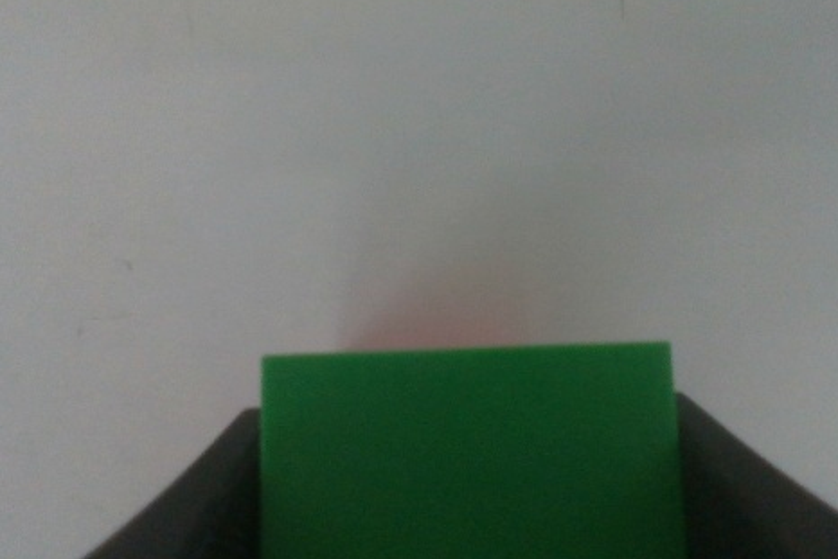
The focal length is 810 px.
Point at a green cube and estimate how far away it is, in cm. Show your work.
Position in the image: (472, 466)
Opposite edges: (262, 467), (679, 462)
Size in the image = √((679 - 262)² + (467 - 462)²) = 417 px
Actual size ≈ 5.3 cm
Distance = focal length · actual size / size in the image = 810 · 5.3 / 417 = 10.3 cm
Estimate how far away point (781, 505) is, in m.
0.085
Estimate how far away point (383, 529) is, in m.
0.104
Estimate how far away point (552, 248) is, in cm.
20.9
